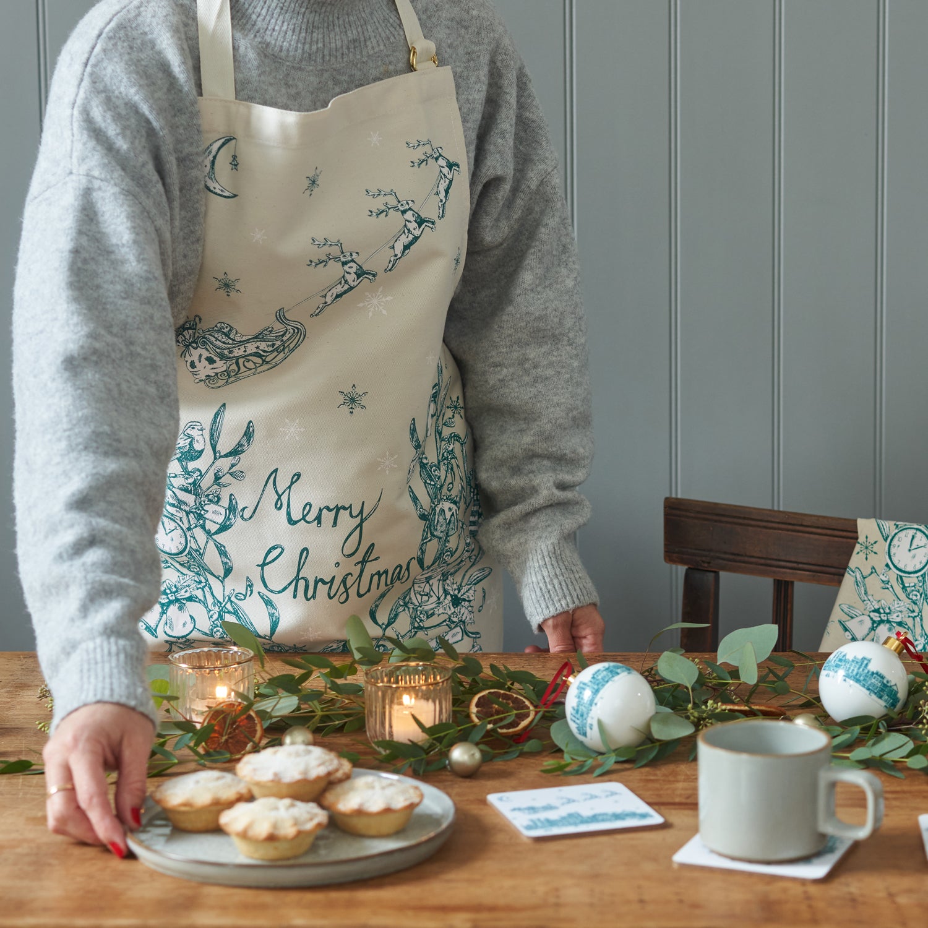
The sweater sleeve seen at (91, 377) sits 4.1 feet from the camera.
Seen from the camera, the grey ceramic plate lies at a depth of 3.4 feet.
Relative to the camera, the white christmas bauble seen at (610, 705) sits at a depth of 4.1 feet.
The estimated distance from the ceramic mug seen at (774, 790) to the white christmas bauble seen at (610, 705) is 0.7 feet.
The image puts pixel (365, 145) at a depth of 5.3 feet.
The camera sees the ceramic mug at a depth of 3.4 feet.
